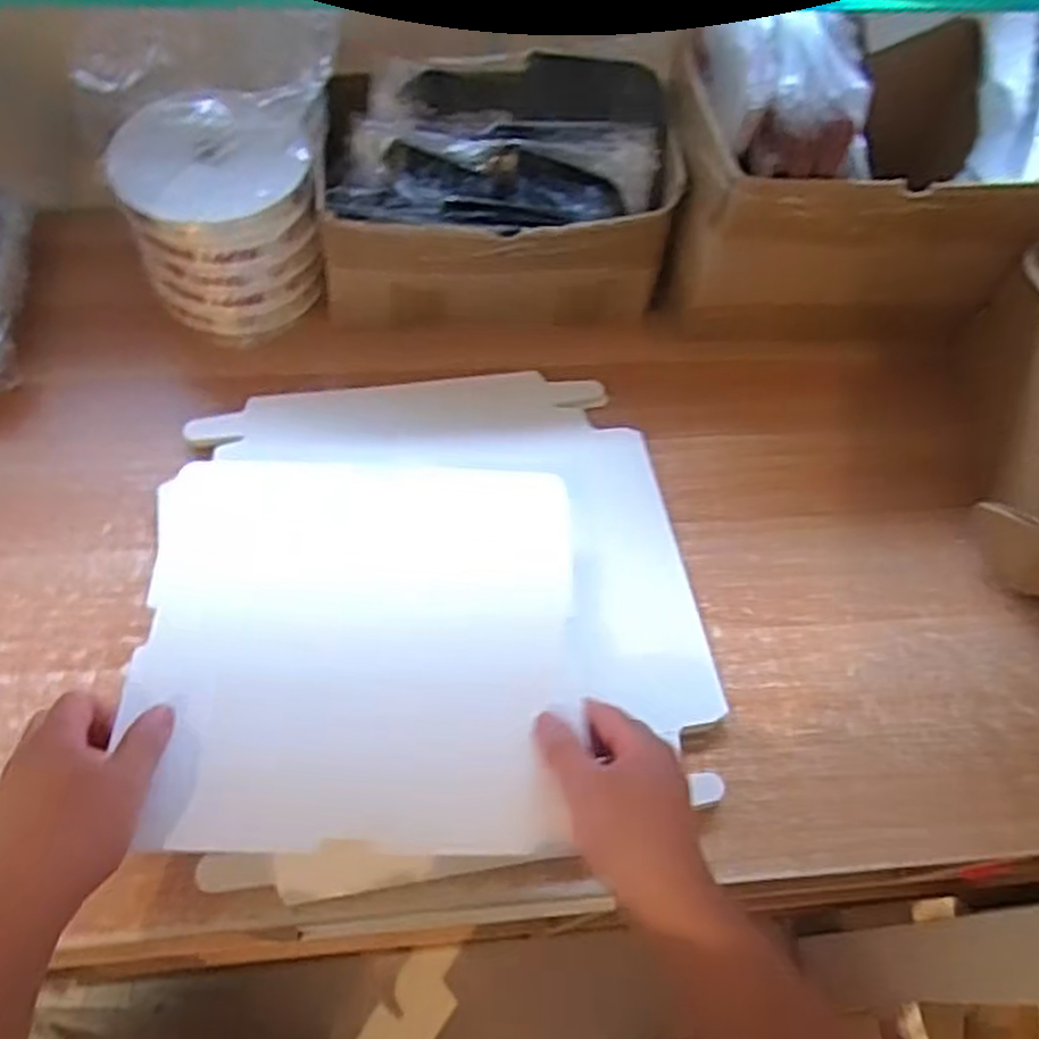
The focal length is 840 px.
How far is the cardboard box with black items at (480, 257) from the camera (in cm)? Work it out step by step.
Edge pixels: (321, 181), (684, 181)
True size ≈ 28.3 cm
Size in the image = 684 - 321 = 363 px
Depth = focal length * true size / size in the image = 840 * 28.3 / 363 = 65.5 cm
